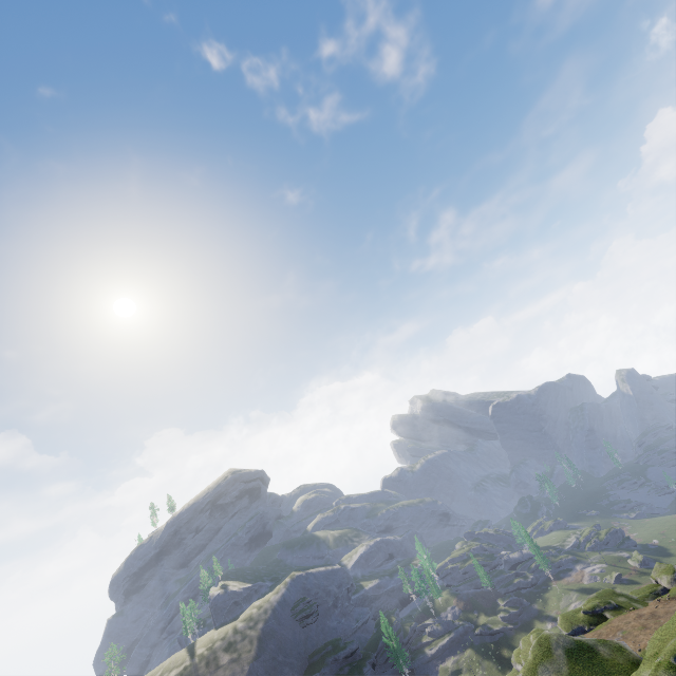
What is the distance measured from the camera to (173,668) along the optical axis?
7844cm

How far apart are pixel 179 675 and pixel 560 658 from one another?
88.0 metres

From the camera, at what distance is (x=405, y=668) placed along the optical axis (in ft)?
258

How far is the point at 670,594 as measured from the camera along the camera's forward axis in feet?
142

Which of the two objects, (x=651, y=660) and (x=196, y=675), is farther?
(x=196, y=675)

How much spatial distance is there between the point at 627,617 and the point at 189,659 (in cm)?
9020

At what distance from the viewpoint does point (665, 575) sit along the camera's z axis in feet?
152

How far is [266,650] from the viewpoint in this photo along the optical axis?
262 feet

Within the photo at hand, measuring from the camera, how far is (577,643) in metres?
27.8

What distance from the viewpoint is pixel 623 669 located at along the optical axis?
25250 millimetres

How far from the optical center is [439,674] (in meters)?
78.2

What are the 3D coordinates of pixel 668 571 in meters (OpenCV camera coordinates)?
(45.47, 32.23, 46.56)

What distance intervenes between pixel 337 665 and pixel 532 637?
55.1 metres

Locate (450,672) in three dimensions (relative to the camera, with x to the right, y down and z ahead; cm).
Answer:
(2588, 7690, 7775)

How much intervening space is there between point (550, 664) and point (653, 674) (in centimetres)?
750

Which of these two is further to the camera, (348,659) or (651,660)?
(348,659)

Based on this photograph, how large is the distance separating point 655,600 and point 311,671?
72.3m

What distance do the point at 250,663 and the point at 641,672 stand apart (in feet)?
274

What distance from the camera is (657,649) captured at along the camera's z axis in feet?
77.1

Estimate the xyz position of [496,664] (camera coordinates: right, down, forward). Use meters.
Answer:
(35.16, 72.30, 74.75)
